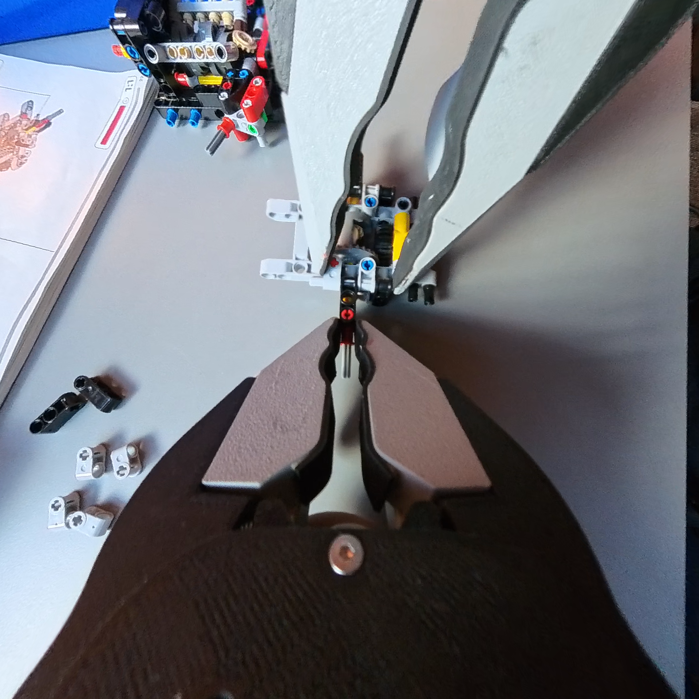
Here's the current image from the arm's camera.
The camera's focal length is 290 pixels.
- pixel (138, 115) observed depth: 187 mm
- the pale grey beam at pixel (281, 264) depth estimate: 142 mm
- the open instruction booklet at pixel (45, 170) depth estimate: 182 mm
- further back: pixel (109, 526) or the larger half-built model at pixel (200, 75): The larger half-built model at pixel (200, 75)
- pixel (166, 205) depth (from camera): 178 mm
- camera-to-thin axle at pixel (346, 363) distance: 143 mm
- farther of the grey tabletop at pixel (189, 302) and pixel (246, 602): The grey tabletop at pixel (189, 302)
